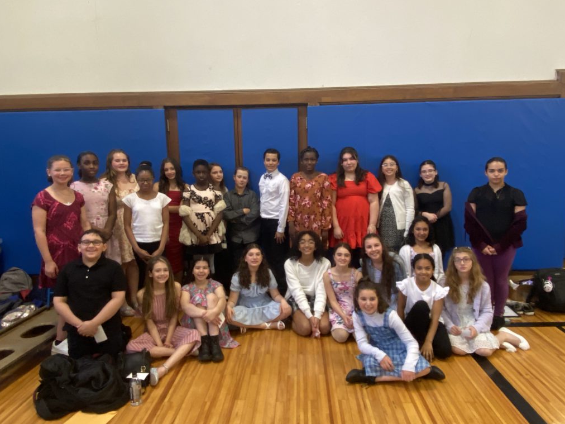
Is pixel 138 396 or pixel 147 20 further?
pixel 147 20

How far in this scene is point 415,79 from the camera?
3.85 meters

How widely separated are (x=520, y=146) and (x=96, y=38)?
4.54 metres

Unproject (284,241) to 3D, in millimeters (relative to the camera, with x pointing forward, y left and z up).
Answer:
(3633, -19, -285)

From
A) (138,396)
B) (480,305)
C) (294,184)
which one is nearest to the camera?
(138,396)

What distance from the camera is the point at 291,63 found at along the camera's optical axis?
152 inches

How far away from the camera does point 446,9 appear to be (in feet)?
12.3

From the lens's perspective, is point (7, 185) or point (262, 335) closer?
point (262, 335)

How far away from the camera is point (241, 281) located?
10.1ft

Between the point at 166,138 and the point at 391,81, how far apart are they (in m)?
2.43

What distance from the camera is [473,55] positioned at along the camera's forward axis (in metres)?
3.80

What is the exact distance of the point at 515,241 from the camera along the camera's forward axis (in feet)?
9.82

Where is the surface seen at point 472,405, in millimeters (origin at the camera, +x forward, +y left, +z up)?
(2111, -1079, -1100)

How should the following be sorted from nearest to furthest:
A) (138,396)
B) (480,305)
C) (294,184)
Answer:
(138,396) < (480,305) < (294,184)

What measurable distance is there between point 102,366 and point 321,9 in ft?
12.1

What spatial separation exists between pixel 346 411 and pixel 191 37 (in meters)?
3.69

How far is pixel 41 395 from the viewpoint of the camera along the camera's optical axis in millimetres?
2145

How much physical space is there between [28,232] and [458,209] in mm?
4623

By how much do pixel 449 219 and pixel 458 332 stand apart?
1311 mm

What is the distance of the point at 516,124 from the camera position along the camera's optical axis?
3732 millimetres

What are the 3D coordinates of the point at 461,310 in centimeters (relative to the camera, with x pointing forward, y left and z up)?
(276, -133, -73)

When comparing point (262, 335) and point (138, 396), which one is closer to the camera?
point (138, 396)

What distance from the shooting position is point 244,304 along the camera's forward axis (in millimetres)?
3157
